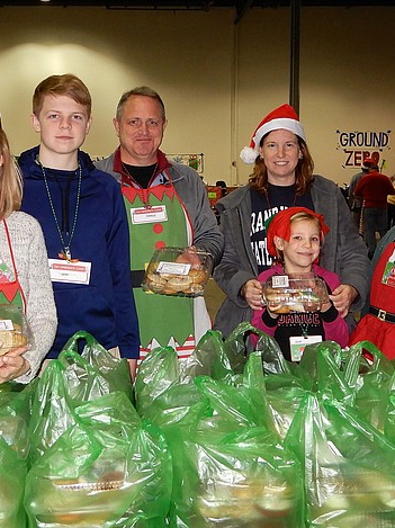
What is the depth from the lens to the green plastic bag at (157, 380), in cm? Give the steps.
Edges: (170, 346), (141, 414)
Actual size across the line of sight ~ 18.6 cm
Size in pixels = sqrt((170 - 141)**2 + (414 - 346)**2) = 74 px
Focal length ~ 650 px
Depth = focal length * actual size / size in pixels = 650 * 18.6 / 74 = 163.4 cm
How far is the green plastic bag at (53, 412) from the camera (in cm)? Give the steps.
Edges: (46, 361), (36, 460)
Actual size across the line of sight ~ 20.0 cm
Size in pixels = sqrt((46 - 36)**2 + (460 - 361)**2) = 100 px
Depth = focal length * actual size / size in pixels = 650 * 20.0 / 100 = 130.0 cm
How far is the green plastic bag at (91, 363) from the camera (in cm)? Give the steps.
Edges: (62, 368), (128, 368)
Actual size across the line of sight ~ 17.1 cm
Size in pixels = 128 - 62 = 66 px
Depth = focal length * actual size / size in pixels = 650 * 17.1 / 66 = 168.4 cm
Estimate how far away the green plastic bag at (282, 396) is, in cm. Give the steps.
Edges: (255, 350), (282, 439)
Actual size across the line of sight ~ 20.1 cm
Size in pixels = sqrt((282 - 255)**2 + (439 - 350)**2) = 93 px
Depth = focal length * actual size / size in pixels = 650 * 20.1 / 93 = 140.5 cm
